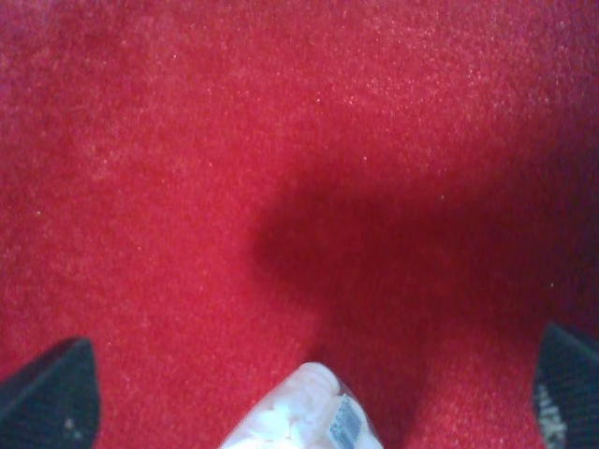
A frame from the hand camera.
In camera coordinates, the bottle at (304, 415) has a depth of 12.0 centimetres.
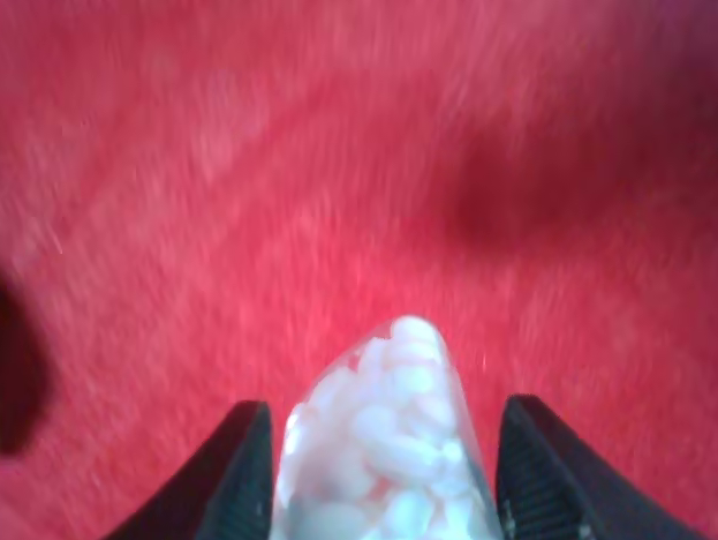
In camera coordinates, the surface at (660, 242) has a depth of 25.0 centimetres.
